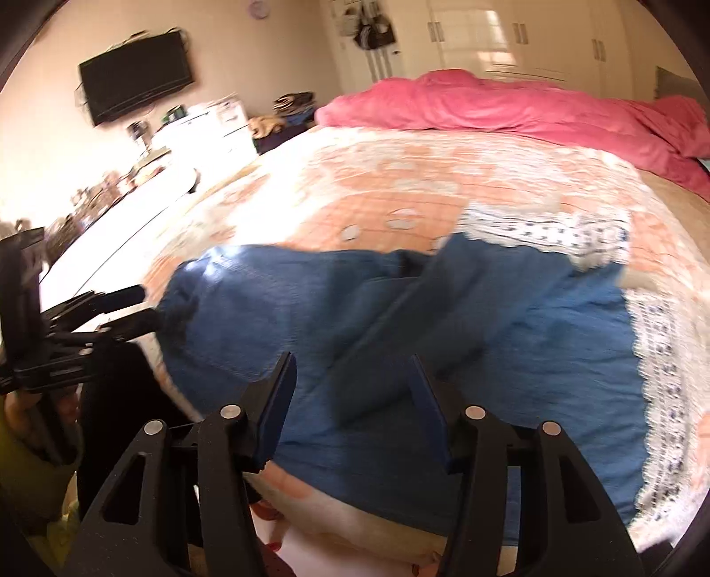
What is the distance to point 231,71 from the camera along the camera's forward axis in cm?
148.3

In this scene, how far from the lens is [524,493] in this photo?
0.161 ft

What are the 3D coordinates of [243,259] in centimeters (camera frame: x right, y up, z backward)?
(-12.1, 3.5, -28.3)

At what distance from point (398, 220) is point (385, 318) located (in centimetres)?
17.9

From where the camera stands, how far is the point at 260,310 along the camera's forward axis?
0.790 feet

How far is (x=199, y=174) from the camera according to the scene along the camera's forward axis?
4.203 ft

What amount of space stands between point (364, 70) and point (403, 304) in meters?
3.67

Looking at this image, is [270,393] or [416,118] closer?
[270,393]

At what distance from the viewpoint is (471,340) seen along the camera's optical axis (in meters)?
0.16

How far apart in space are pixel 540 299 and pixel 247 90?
248.7cm

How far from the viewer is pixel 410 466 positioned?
0.13 metres

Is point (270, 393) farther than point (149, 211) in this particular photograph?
No

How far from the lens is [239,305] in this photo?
24.5cm

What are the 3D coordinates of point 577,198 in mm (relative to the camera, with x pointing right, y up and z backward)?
(343, 142, -292)

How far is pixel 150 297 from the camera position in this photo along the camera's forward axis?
1.108 feet

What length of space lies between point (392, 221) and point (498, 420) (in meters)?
0.29

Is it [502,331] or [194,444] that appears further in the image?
[502,331]
